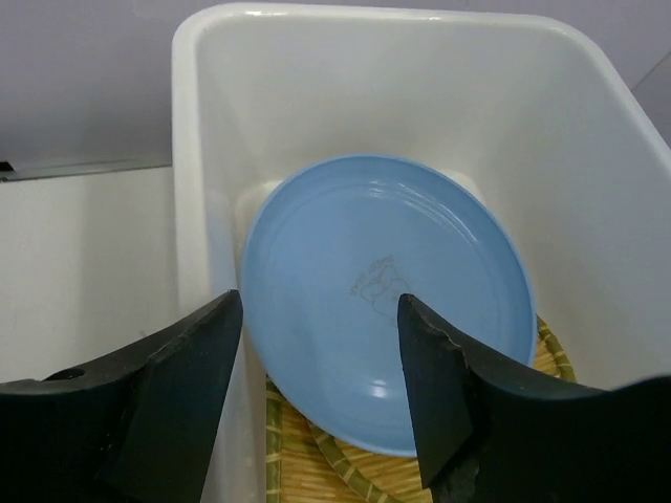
- distance from camera to the spot at (276, 60)?
- It's 10.2 in away.
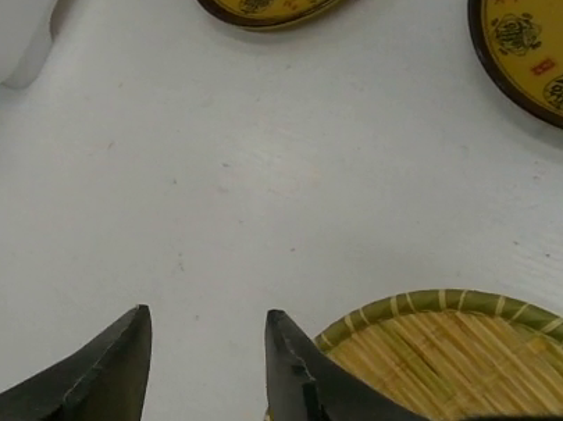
- distance from camera to the spot at (541, 15)?
- It's 10.8 in away.
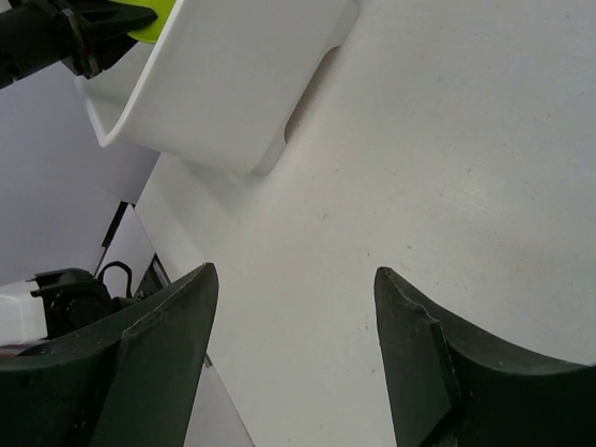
- distance from camera to the spot at (146, 291)?
- It's 24.8 in away.
